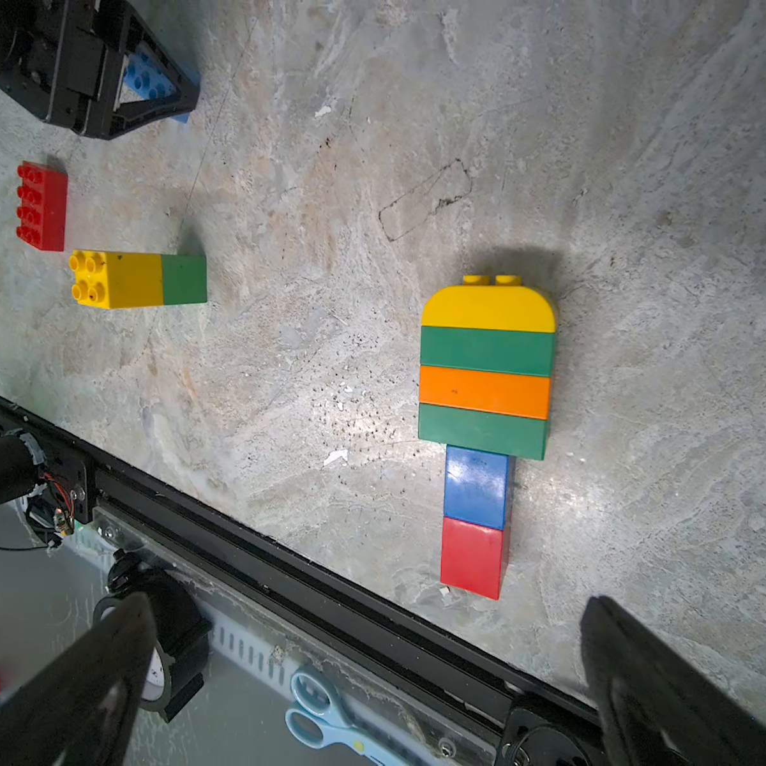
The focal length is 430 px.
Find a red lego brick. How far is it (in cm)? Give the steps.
Location: (41, 193)
Edges: (19, 206), (65, 207)
Size in pixels = √((65 - 19)² + (207 - 206)²) = 46 px
Actual size ≈ 4.2 cm
Depth = focal length × actual size / size in pixels = 430 × 4.2 / 46 = 39.3 cm
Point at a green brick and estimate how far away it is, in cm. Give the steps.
Location: (505, 435)
Edges: (419, 423), (545, 440)
Size in pixels = √((545 - 419)² + (440 - 423)²) = 127 px
Actual size ≈ 6.2 cm
Depth = focal length × actual size / size in pixels = 430 × 6.2 / 127 = 21.0 cm
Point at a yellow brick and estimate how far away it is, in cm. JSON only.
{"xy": [118, 280], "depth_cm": 26.5}
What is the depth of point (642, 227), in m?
0.20
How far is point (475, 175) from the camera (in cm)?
22.7
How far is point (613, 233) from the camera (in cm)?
20.4
